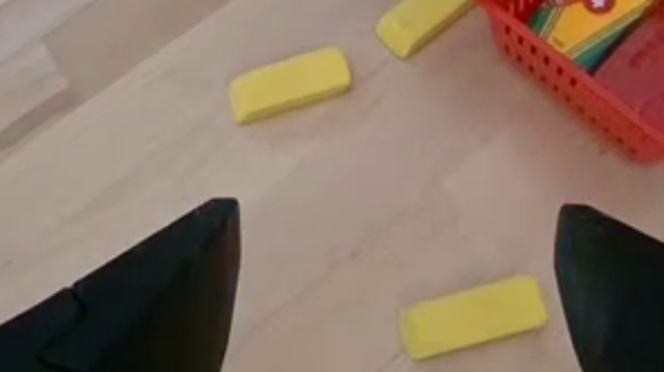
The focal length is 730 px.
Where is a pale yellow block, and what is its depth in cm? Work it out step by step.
Position in the image: (308, 77)
Edges: (231, 101), (345, 67)
Size in the image = sqrt((345 - 231)^2 + (101 - 67)^2) = 119 px
Physical size: about 5.7 cm
Distance from the camera = focal length * physical size / size in the image = 730 * 5.7 / 119 = 35.0 cm
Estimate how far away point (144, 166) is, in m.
0.35
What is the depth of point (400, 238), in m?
0.33
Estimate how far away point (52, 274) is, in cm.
33.2
